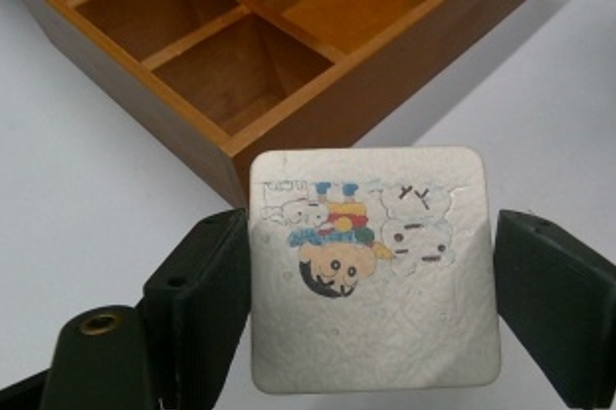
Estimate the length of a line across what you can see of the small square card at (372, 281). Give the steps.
Real size: about 5.3 cm
Edges: (368, 148), (376, 388)
Apparent size = sqrt((376 - 368)^2 + (388 - 148)^2) = 240 px
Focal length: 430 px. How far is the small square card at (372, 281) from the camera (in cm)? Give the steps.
Distance = focal length * real size / apparent size = 430 * 5.3 / 240 = 9.5 cm
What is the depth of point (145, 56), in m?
0.239
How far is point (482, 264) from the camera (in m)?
0.094
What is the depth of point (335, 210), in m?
0.096
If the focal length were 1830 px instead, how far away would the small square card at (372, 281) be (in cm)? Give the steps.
Distance = focal length * real size / apparent size = 1830 * 5.3 / 240 = 40.4 cm
